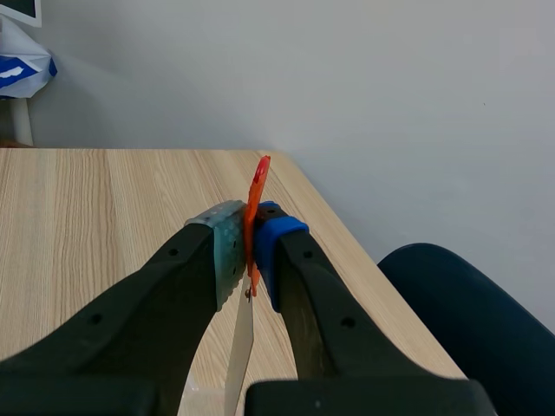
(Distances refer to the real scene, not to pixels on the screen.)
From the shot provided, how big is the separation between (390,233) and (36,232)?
766 mm

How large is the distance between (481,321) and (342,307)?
0.54m

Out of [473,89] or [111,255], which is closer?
[111,255]

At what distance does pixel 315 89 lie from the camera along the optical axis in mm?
722

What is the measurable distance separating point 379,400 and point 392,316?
0.51 m

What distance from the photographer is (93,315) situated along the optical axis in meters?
0.06

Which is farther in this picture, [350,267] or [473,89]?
[473,89]

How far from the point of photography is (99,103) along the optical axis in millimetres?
811

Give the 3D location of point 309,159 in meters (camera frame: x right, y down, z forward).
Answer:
(0.063, -0.111, 0.814)

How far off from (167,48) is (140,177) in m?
0.31

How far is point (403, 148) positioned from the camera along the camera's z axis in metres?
0.77

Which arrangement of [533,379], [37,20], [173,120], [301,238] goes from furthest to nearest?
[173,120], [37,20], [533,379], [301,238]

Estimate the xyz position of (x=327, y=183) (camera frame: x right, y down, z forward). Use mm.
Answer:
(111, -55, 843)

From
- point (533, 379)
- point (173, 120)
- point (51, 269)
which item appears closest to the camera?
point (51, 269)

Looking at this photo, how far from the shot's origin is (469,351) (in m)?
0.49

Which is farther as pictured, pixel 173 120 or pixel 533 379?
pixel 173 120

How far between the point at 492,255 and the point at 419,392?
1016 mm

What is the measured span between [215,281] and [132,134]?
846 mm

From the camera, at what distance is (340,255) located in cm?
58.5

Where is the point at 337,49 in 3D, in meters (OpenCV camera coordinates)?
(0.110, -0.311, 0.674)

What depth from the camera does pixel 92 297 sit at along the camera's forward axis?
0.40 m

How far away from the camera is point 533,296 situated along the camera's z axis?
3.142ft

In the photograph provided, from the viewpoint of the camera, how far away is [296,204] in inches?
26.16
